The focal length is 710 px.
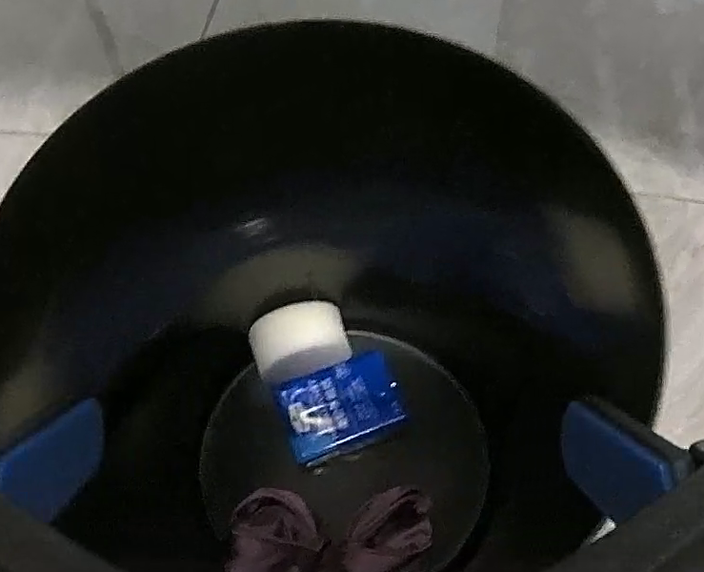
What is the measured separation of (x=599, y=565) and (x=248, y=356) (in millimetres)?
408

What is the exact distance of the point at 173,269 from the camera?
32.5 centimetres

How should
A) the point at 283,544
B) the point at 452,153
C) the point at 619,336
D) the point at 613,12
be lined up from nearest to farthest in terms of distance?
the point at 619,336 < the point at 452,153 < the point at 283,544 < the point at 613,12

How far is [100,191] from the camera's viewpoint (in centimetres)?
25.6

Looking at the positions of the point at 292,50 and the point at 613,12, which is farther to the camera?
the point at 613,12

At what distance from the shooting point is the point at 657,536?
2.73 inches

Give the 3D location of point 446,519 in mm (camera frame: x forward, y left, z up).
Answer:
(430, -60, -148)

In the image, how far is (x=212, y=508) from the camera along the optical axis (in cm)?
43.3

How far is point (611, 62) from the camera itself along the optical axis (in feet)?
1.928

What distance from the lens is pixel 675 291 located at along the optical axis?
492 mm

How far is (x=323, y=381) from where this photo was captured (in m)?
0.436

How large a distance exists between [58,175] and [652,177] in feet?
1.514

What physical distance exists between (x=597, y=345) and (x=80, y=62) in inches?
21.76

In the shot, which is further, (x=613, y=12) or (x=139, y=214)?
(x=613, y=12)

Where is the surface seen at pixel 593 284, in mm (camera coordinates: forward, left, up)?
(240, -85, 0)

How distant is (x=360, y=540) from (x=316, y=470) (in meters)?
0.066

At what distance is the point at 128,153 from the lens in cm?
25.7

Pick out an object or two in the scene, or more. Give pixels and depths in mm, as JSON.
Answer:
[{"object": "dark crumpled wrapper", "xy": [379, 547], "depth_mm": 386}, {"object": "bin", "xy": [314, 138], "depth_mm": 292}, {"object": "white cylinder", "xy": [297, 336], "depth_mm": 427}, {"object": "blue tissue pack", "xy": [340, 402], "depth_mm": 431}]
